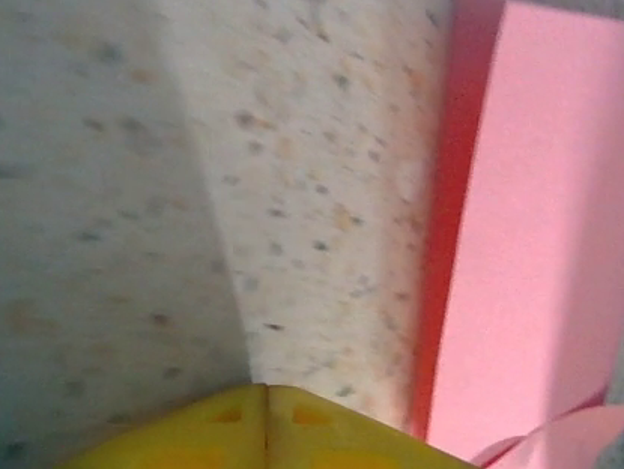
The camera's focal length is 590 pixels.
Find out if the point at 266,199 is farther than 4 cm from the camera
yes
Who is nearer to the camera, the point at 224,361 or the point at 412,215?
the point at 224,361
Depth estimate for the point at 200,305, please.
8.4 cm
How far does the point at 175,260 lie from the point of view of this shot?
7.9 cm
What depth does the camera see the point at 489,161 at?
11.9 cm
